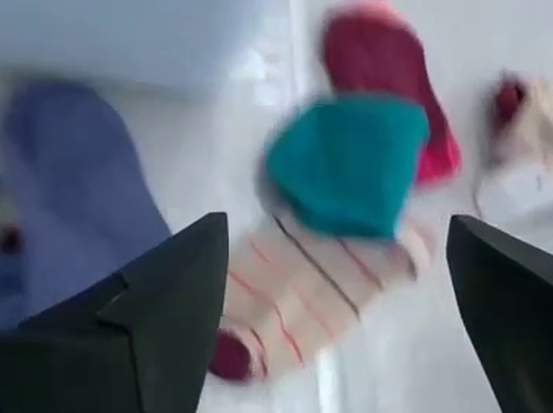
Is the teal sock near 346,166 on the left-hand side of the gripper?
Nope
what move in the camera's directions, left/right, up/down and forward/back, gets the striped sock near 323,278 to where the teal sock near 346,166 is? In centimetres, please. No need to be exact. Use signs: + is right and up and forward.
(1, 7, -1)
